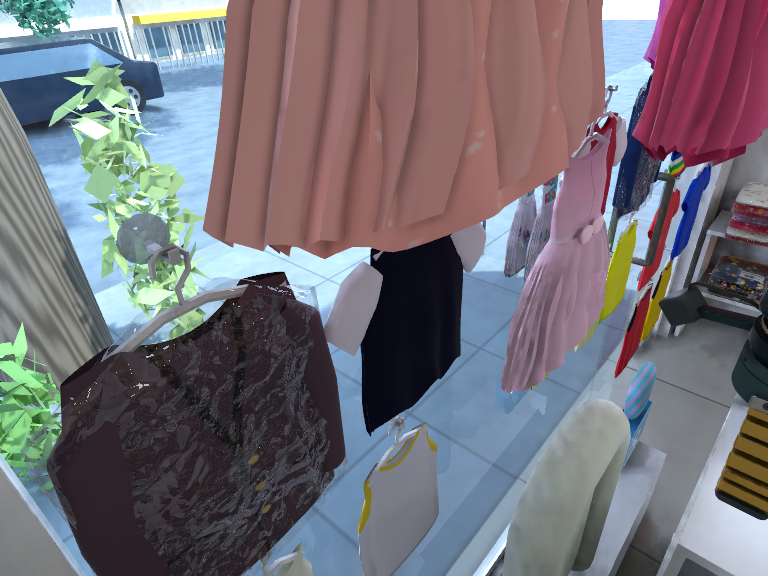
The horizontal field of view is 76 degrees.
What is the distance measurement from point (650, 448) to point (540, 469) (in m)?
1.02

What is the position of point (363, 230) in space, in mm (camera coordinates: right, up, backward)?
(-14, 38, -326)

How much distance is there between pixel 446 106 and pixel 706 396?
8.029 ft

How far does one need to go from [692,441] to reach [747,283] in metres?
0.80

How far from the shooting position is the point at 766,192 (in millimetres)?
2103

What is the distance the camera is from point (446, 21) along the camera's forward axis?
0.988 ft

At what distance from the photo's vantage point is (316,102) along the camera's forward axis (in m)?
0.28

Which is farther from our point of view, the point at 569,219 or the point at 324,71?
the point at 569,219

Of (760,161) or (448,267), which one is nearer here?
(448,267)

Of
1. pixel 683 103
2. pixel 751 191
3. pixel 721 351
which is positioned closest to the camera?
pixel 683 103

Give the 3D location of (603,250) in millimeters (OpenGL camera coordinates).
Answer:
(396, 68, -882)

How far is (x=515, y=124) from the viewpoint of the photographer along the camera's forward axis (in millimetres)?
378

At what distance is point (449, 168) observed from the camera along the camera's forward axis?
345 mm

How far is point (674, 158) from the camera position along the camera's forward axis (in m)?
1.56

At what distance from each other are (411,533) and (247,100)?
2.811 ft

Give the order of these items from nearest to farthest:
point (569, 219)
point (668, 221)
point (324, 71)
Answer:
point (324, 71)
point (569, 219)
point (668, 221)

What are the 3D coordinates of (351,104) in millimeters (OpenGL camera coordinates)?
(-19, 105, -280)

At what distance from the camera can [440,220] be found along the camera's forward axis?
0.38 metres

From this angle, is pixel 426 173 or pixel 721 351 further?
pixel 721 351

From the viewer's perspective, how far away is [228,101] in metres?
0.28

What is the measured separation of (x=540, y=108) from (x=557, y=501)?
2.205ft

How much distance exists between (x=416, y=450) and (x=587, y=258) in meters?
0.43

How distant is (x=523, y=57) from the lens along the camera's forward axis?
356 millimetres
